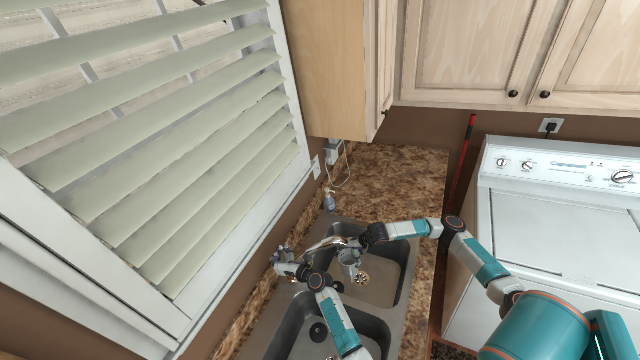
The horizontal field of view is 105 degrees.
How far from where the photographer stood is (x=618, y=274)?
92.4 centimetres

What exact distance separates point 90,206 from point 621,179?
6.180 feet

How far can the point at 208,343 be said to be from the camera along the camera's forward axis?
0.81 metres

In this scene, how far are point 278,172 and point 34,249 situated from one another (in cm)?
61.6

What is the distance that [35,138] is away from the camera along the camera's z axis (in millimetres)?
344

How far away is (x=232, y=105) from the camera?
682mm

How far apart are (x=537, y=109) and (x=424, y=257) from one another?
78.2 cm

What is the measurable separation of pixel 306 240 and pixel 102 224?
866mm

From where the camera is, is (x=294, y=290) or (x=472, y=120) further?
(x=472, y=120)

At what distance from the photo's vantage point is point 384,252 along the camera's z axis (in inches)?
50.77

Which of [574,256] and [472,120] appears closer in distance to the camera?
[574,256]

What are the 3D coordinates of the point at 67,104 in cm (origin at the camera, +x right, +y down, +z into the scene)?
(-39.3, -11.7, 38.8)

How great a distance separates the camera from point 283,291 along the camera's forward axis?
1.05 meters

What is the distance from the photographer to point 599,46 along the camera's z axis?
0.85 metres

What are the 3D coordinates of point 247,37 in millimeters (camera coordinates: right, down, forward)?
(-198, -389, 682)

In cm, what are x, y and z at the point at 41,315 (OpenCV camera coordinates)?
(-47.4, 23.1, 42.5)

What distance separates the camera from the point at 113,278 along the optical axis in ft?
1.57

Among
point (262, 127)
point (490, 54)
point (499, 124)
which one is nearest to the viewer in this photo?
point (262, 127)

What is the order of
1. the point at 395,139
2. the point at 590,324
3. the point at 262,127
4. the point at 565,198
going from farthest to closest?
the point at 395,139 → the point at 565,198 → the point at 262,127 → the point at 590,324

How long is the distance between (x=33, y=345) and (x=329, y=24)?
1.03 metres

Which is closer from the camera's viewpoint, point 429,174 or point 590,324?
point 590,324

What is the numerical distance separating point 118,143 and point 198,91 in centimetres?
21.4

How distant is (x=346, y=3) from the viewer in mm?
769
